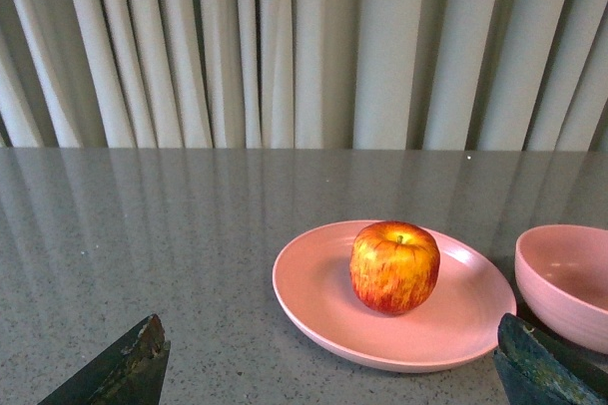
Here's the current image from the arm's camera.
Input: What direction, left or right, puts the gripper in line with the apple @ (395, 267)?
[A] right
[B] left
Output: [A] right
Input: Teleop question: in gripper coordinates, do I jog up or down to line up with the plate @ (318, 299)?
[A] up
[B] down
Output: [B] down
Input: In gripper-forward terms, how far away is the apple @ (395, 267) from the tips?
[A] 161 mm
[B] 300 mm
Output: [A] 161 mm
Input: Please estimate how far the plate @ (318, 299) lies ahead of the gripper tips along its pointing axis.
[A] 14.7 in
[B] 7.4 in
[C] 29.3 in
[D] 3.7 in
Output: [B] 7.4 in
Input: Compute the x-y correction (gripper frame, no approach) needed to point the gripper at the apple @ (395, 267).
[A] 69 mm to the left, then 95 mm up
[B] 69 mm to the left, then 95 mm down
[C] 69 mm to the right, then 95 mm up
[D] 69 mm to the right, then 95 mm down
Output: [D] 69 mm to the right, then 95 mm down
